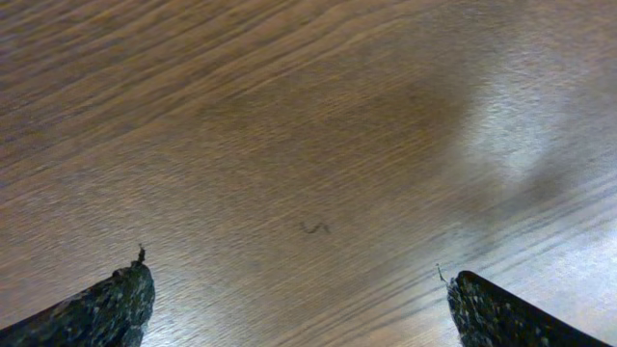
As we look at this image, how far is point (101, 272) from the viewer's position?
148 millimetres

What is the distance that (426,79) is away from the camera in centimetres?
15.1

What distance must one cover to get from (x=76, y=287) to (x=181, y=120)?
3.79 inches

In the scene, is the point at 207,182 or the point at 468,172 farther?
the point at 468,172

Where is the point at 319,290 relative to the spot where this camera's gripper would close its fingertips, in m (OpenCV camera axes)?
(0.007, 0.031, 0.080)

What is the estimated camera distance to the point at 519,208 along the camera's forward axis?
0.185 metres

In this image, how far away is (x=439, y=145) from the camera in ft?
0.534

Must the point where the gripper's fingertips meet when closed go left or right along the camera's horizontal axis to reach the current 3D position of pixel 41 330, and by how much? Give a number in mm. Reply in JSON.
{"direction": "left", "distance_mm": 49}

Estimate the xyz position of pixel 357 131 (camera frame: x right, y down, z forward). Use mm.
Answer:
(23, -21, 152)

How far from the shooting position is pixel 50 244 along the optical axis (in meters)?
0.140

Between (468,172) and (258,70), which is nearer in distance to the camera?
(258,70)

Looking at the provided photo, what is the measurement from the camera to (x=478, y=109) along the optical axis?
0.529ft

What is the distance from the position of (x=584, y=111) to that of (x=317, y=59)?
156 mm

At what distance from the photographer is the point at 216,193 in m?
0.148

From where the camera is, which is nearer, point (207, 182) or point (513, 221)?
point (207, 182)

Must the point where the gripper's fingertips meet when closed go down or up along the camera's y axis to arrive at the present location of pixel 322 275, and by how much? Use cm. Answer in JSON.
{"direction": "down", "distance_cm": 2.2}

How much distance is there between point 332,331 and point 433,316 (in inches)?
2.61

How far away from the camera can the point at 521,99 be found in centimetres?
16.4

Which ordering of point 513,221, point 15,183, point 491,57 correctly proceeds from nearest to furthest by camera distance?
point 15,183 < point 491,57 < point 513,221

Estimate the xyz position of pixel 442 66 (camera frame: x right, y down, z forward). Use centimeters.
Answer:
(6.4, -5.2, 15.1)

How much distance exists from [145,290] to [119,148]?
0.236 feet

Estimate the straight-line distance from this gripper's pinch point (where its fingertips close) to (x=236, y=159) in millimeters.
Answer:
72

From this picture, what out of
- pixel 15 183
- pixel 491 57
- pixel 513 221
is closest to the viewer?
pixel 15 183

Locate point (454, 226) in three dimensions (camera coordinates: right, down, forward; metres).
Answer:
(0.084, 0.031, 0.180)

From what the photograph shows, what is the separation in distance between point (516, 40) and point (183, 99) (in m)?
0.162

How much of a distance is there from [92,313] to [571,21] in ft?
0.748

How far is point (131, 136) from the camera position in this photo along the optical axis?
0.438 ft
